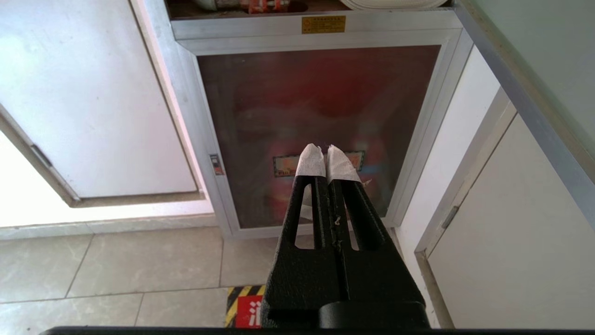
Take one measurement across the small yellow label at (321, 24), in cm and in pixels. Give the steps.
True size ≈ 9.0 cm
Opposite edges: (302, 25), (344, 23)
Size in pixels = √((344 - 302)² + (25 - 23)²) = 42 px
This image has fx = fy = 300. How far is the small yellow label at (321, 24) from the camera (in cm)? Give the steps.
Distance from the camera = focal length · true size / size in pixels = 300 · 9.0 / 42 = 64.3 cm
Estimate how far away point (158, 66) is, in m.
0.894
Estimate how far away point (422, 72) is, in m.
0.729
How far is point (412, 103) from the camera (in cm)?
79.3
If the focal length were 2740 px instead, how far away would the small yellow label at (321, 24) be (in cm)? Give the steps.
Distance from the camera = focal length · true size / size in pixels = 2740 · 9.0 / 42 = 587.1 cm
